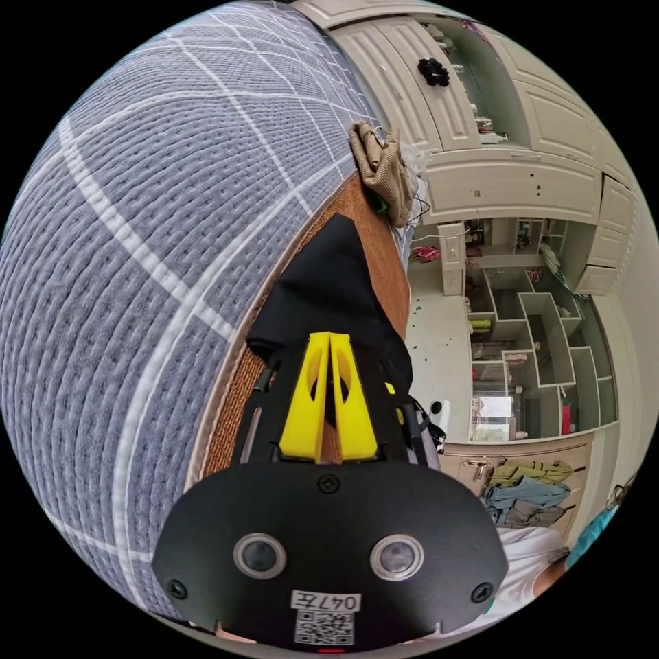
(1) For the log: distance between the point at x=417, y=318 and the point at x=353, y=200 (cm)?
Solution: 265.6 cm
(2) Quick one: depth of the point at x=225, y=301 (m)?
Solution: 0.205 m
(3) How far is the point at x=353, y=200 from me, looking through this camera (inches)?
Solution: 22.1 in
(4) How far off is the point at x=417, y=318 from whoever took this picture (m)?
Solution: 2.895 m
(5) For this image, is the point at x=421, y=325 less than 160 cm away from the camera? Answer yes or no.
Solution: No
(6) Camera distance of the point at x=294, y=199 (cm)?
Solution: 31.9 cm
